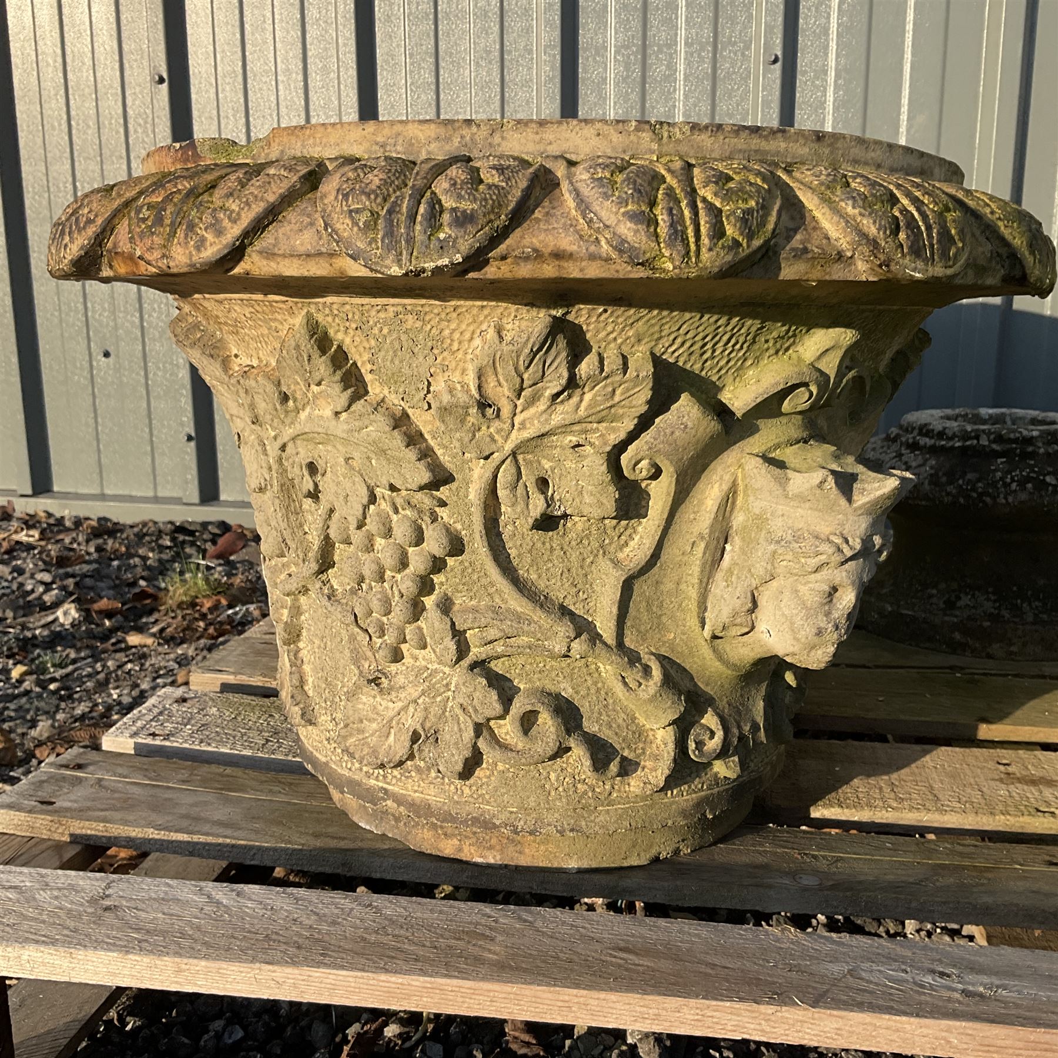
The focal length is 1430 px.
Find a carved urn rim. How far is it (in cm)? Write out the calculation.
Pixel: (552, 217)
Edge pixels: (63, 217), (1048, 239)
Size in pixels = sqrt((1048 - 63)^2 + (239 - 217)^2) = 985 px
Physical size ≈ 49.7 cm
Depth = focal length * physical size / size in pixels = 1430 * 49.7 / 985 = 72.2 cm
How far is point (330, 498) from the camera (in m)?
0.833
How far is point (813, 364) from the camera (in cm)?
79.4
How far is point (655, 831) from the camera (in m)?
0.859
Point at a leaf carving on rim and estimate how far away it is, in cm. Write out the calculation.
Pixel: (424, 210)
Edge pixels: (322, 222), (532, 197)
Size in pixels = sqrt((532 - 322)^2 + (222 - 197)^2) = 211 px
Physical size ≈ 10.3 cm
Depth = focal length * physical size / size in pixels = 1430 * 10.3 / 211 = 69.8 cm
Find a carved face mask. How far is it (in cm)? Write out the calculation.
Pixel: (799, 555)
Edge pixels: (746, 663), (846, 454)
Size in pixels = sqrt((846 - 746)^2 + (663 - 454)^2) = 232 px
Physical size ≈ 12.9 cm
Depth = focal length * physical size / size in pixels = 1430 * 12.9 / 232 = 79.5 cm
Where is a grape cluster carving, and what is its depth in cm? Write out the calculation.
Pixel: (397, 571)
Edge pixels: (386, 662), (407, 502)
Size in pixels = sqrt((407 - 386)^2 + (662 - 502)^2) = 161 px
Physical size ≈ 9.4 cm
Depth = focal length * physical size / size in pixels = 1430 * 9.4 / 161 = 83.5 cm
